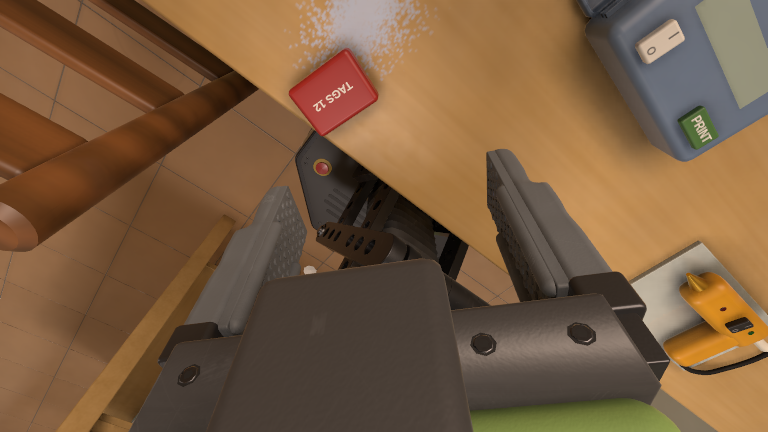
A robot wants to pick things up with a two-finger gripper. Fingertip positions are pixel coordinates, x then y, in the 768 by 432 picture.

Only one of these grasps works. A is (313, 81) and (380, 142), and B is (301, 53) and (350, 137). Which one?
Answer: B

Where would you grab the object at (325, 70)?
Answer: [[309, 54], [359, 125]]

